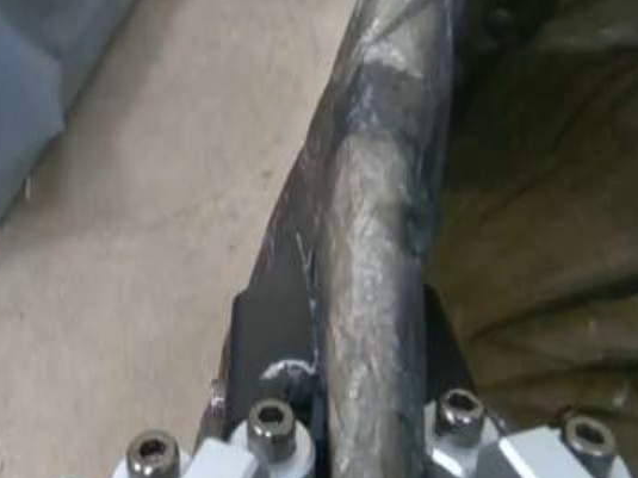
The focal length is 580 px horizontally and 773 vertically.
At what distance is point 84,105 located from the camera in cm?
71.1

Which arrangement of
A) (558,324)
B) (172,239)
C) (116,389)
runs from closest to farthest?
(558,324) < (116,389) < (172,239)

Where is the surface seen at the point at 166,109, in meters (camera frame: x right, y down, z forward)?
(-0.190, -0.120, 0.721)

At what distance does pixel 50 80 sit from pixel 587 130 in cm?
42.1

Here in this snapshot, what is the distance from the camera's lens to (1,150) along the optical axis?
46.2 centimetres

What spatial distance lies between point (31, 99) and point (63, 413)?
0.21m

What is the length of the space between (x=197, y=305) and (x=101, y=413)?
0.402ft

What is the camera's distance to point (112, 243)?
608 mm

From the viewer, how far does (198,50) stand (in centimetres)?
78.3

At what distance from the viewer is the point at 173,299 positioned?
581 mm

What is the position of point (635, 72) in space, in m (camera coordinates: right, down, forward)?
(0.104, -0.041, 0.211)

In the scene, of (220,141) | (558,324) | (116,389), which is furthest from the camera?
(220,141)

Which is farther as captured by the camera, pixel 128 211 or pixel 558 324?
pixel 128 211

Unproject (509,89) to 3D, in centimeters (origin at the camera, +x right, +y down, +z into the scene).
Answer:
(6.1, -3.6, 20.1)

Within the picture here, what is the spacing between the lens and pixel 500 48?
0.18m

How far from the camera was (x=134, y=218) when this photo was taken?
0.63 m

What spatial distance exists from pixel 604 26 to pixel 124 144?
581 millimetres

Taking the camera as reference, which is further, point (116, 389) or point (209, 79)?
point (209, 79)

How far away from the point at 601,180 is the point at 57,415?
45.8 centimetres

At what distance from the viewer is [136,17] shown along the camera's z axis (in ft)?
2.66

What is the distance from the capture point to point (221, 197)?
0.66m

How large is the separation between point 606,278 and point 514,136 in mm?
59

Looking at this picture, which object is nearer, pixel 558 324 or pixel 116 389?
pixel 558 324
